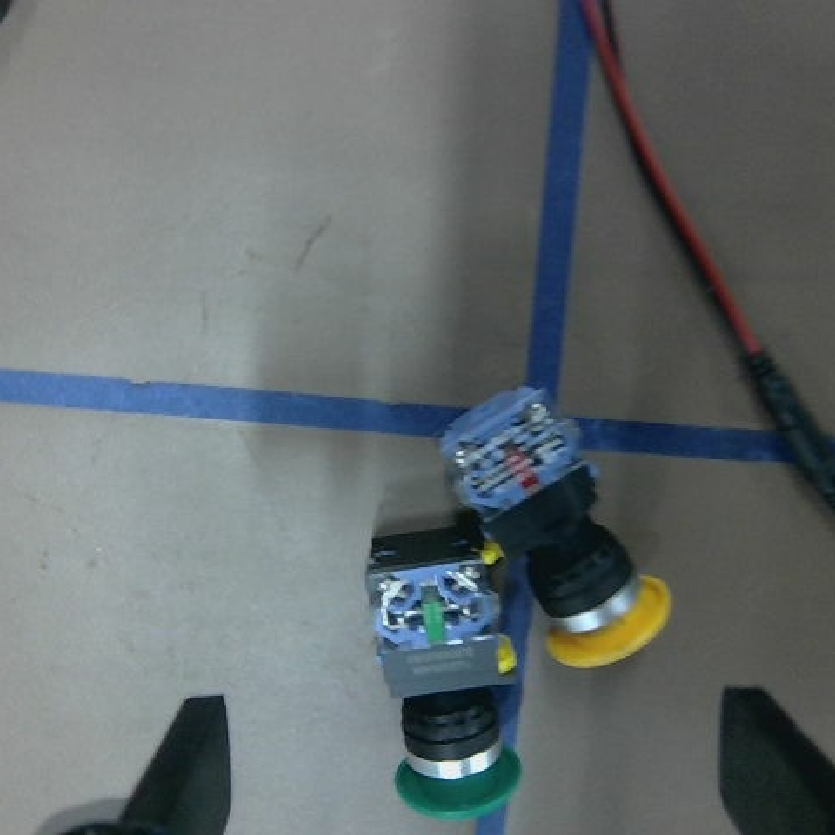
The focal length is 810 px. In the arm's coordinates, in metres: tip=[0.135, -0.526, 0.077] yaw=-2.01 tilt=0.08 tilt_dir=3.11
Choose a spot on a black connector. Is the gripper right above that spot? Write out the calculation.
Black connector: pixel (811, 451)
Where the gripper would land: (442, 582)
Offset right in the picture ≈ 0.113 m
Offset up in the picture ≈ 0.029 m
Picture right, in the arm's axes = (cos(yaw), sin(yaw)) = (cos(-2.01), sin(-2.01)) = (-0.425, -0.905)
Picture up, in the arm's axes = (-sin(yaw), cos(yaw)) = (0.905, -0.425)
Move = offset right × picture right + offset up × picture up = 0.113 × (-0.425, -0.905) + 0.029 × (0.905, -0.425) = (-0.022, -0.115) m
Target = tip + move = (0.135, -0.526) + (-0.022, -0.115) = (0.113, -0.641) m
Length of the move = √((-0.022)² + (-0.115)²) = 0.117 m
Lined up (within 0.02 m)? 0.117 ≥ 0.02, so no
